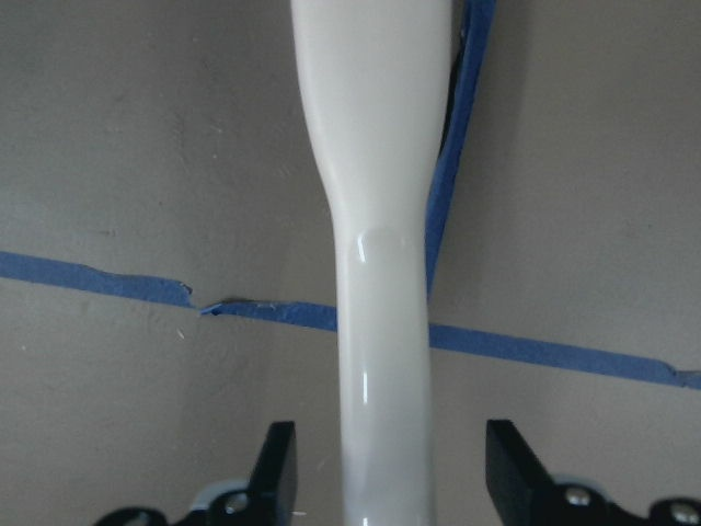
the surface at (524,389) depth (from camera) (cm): 20.4
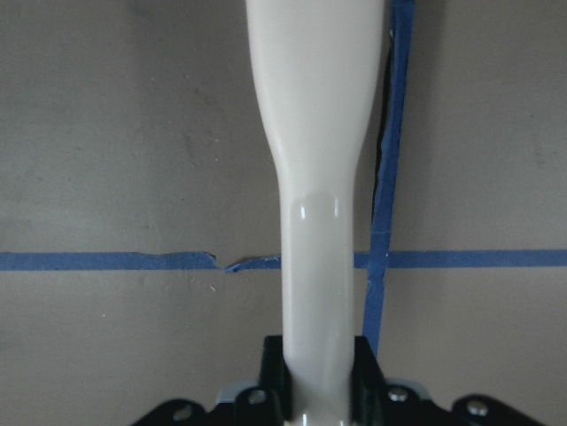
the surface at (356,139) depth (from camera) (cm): 13.3
